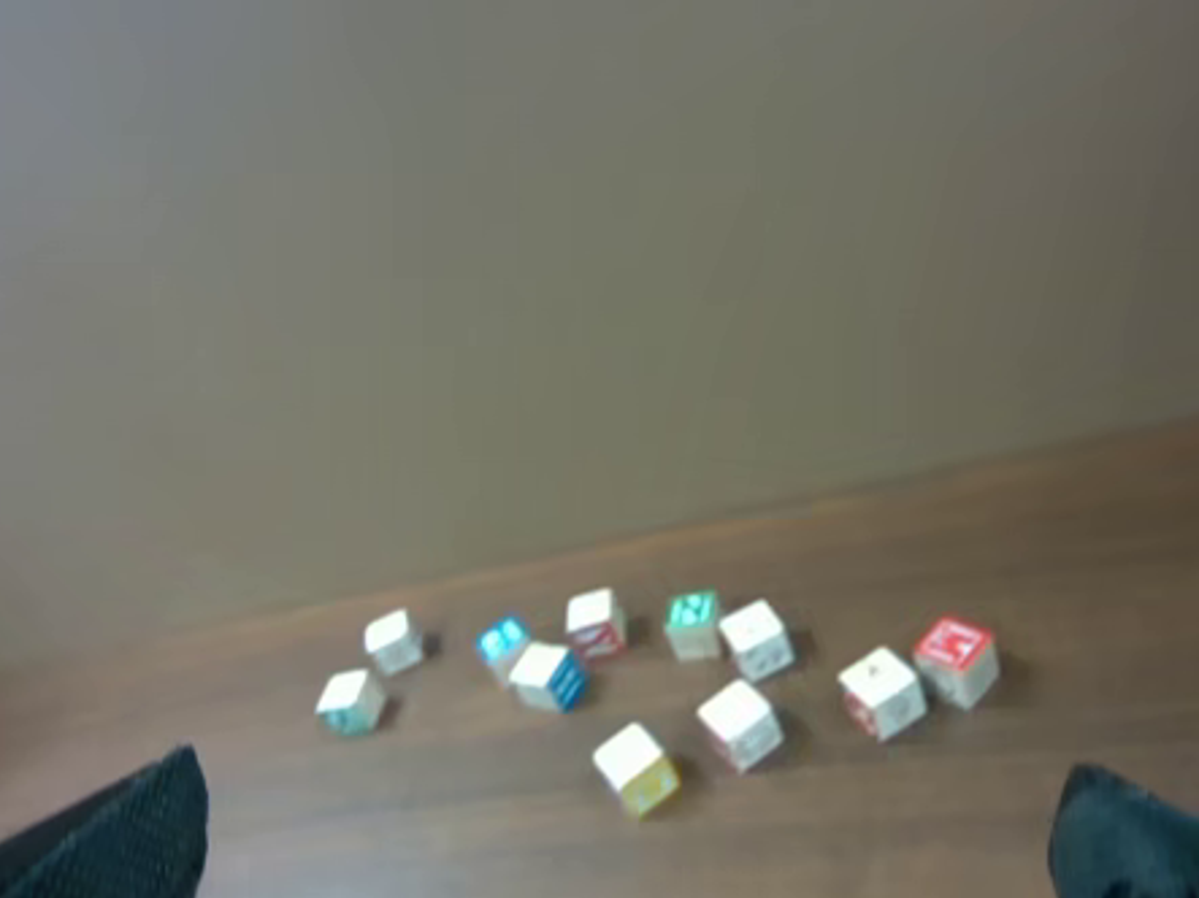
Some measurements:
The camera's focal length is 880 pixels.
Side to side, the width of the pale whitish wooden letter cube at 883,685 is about 3.9 centimetres.
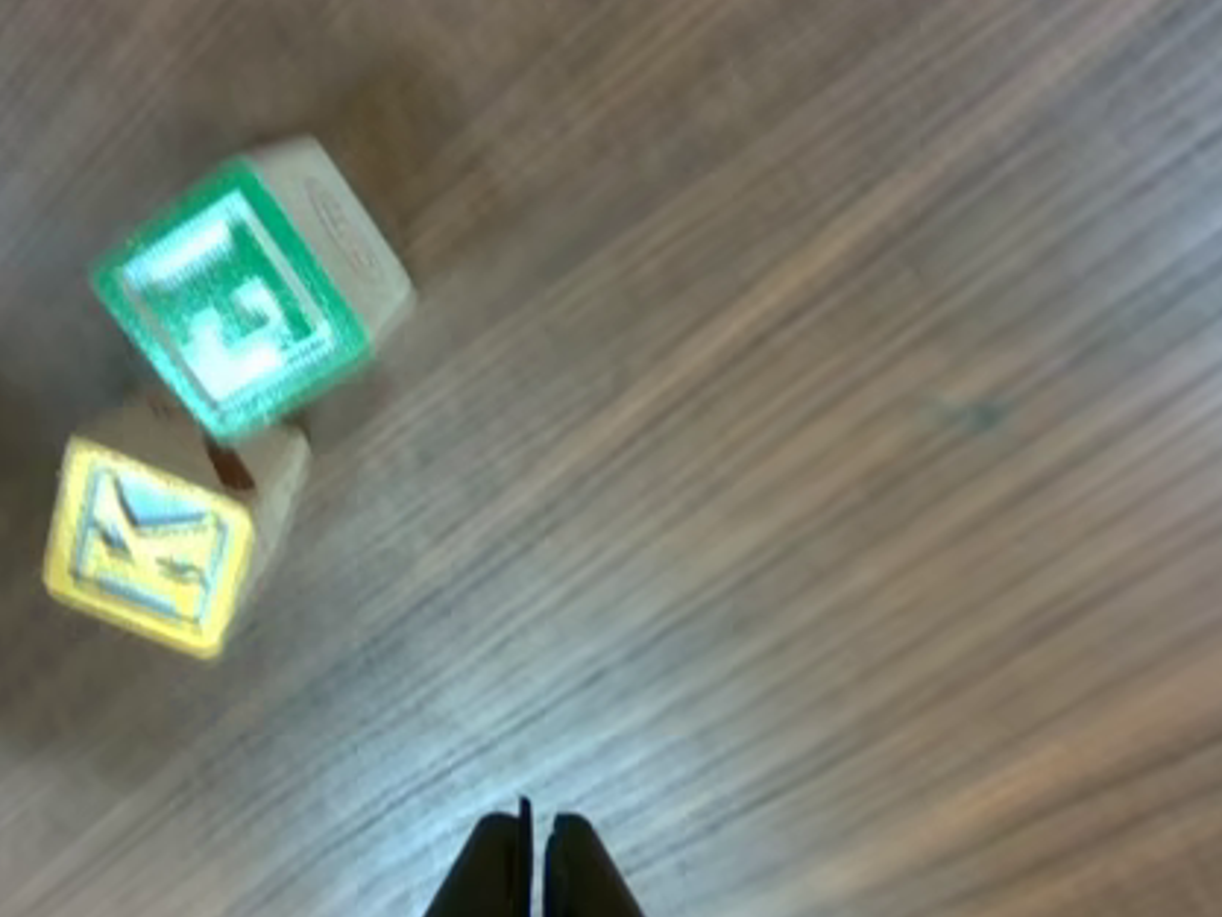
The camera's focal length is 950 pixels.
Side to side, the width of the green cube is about 3.9 centimetres.
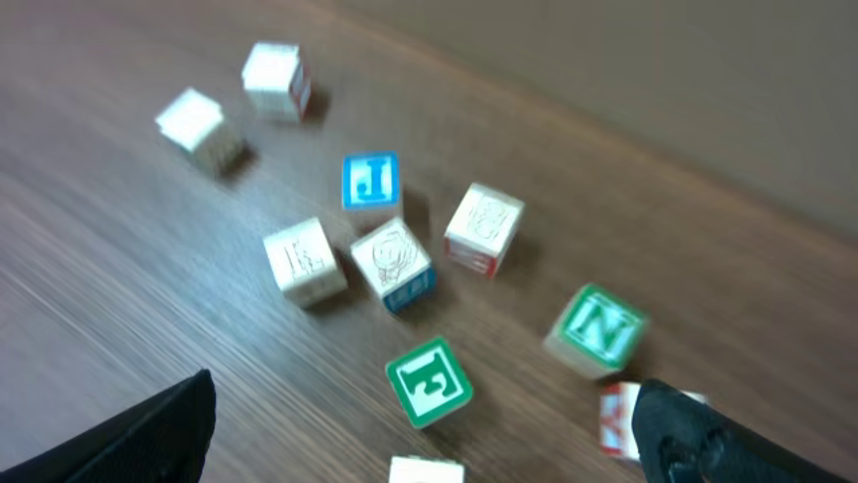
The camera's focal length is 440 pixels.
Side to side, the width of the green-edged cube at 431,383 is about 2.9 centimetres.
